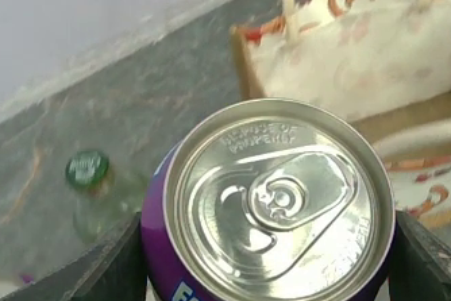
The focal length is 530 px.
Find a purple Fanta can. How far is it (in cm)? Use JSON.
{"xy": [269, 207], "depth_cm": 12.0}
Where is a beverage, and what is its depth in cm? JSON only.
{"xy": [111, 196], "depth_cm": 32.7}
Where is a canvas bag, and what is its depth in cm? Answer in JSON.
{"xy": [399, 54], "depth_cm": 45.8}
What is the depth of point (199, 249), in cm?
11.5
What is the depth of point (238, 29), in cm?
38.0
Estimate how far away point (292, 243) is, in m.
0.12
